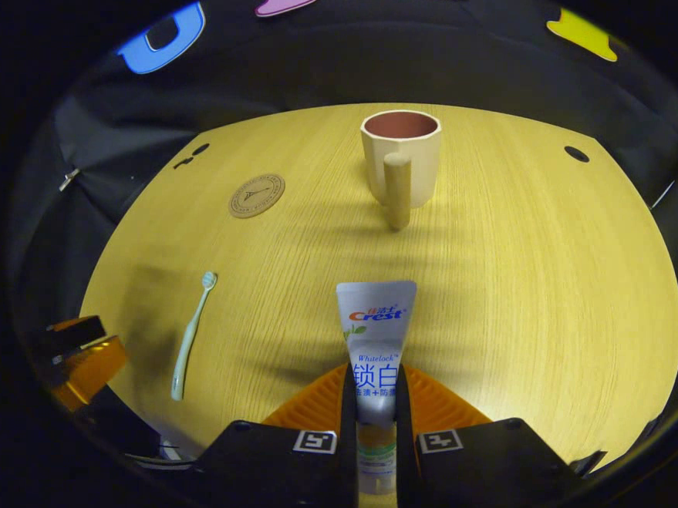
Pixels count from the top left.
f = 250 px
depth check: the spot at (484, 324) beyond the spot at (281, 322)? No.
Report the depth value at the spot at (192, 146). 59.1 cm.
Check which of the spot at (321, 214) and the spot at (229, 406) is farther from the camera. The spot at (321, 214).
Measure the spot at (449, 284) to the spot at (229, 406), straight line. 26.3 cm.
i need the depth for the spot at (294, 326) 22.4 cm.
